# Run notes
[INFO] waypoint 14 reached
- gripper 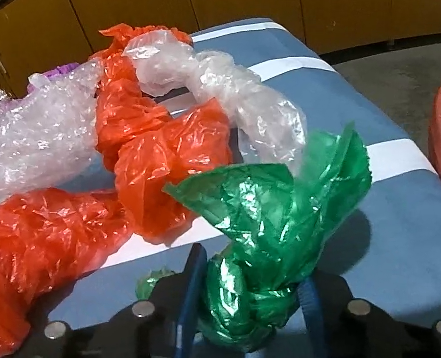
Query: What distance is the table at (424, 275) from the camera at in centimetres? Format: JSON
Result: {"result_cm": 10.8}
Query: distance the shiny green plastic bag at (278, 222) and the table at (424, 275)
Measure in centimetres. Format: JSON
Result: {"result_cm": 7.9}
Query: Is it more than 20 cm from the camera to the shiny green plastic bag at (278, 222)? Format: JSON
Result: {"result": false}
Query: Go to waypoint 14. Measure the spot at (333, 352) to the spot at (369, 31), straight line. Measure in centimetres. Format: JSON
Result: {"result_cm": 130.8}
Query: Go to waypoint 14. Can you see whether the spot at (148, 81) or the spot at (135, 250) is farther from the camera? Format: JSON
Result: {"result": "spot at (148, 81)"}
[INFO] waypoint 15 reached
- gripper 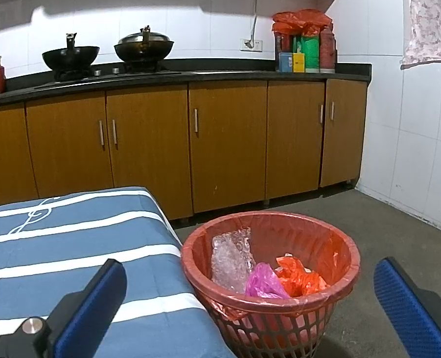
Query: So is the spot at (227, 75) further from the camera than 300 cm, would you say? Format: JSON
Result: {"result": false}
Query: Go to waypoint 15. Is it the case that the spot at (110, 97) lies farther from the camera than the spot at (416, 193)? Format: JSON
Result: {"result": false}
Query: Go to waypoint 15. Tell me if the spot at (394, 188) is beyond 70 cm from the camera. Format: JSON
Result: {"result": true}
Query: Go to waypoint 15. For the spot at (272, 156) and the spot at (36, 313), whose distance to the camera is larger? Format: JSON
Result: {"result": "spot at (272, 156)"}
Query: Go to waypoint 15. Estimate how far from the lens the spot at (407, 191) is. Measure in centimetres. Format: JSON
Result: {"result_cm": 153.6}
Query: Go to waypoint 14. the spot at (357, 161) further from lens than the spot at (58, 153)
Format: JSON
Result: {"result": false}
